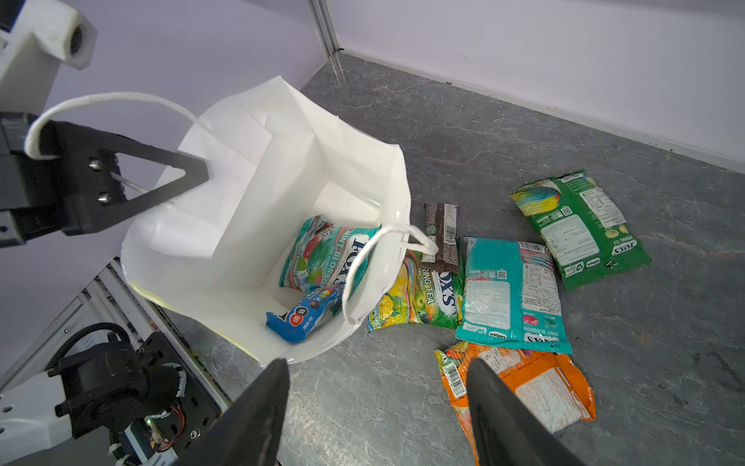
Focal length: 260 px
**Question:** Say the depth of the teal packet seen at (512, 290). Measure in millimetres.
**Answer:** 355 millimetres

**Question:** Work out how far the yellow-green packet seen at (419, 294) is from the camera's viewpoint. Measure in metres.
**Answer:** 0.379 metres

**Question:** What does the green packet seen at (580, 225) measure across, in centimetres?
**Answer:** 12.2 centimetres

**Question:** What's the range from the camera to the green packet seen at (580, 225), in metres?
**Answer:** 0.379 metres

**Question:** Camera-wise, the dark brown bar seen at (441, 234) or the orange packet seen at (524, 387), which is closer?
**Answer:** The orange packet

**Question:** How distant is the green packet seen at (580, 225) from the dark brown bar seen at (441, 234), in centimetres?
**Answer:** 19.6 centimetres

